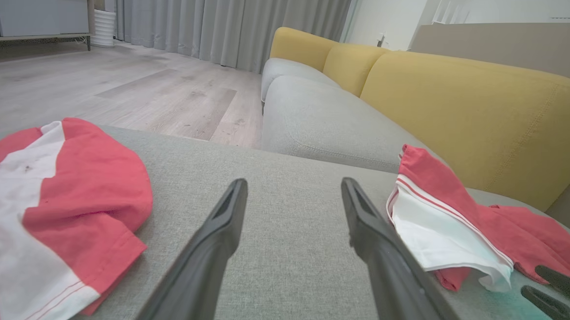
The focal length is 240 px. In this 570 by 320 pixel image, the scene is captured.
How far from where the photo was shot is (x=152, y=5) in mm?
3014

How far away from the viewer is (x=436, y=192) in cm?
28.3

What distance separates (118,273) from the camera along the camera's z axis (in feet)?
0.489

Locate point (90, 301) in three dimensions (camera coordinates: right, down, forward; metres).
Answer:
(-0.115, 0.084, 0.136)

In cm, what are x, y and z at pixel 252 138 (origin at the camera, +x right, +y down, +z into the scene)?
(-18.6, -12.3, 137.2)

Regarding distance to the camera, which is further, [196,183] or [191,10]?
[191,10]

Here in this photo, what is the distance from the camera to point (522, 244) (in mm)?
267

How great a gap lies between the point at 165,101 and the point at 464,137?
1.611 meters

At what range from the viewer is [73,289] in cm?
13.8

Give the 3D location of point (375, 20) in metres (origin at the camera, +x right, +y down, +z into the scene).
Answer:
(0.887, -1.369, 2.303)

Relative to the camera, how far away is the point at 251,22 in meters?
3.182

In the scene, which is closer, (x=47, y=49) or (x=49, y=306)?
(x=49, y=306)

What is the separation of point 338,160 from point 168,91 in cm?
159.6

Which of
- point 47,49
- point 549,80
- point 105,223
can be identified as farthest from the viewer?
point 47,49

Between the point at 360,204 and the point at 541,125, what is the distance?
0.807 m

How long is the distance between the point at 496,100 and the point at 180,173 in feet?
2.828

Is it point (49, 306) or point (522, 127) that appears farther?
point (522, 127)

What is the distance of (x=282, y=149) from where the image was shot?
630 mm

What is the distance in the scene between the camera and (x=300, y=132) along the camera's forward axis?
25.25 inches

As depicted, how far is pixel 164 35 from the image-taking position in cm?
318.3

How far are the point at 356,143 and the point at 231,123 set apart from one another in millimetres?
1012

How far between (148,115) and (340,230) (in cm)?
136.8

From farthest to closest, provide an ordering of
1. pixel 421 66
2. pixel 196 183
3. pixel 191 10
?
pixel 191 10
pixel 421 66
pixel 196 183
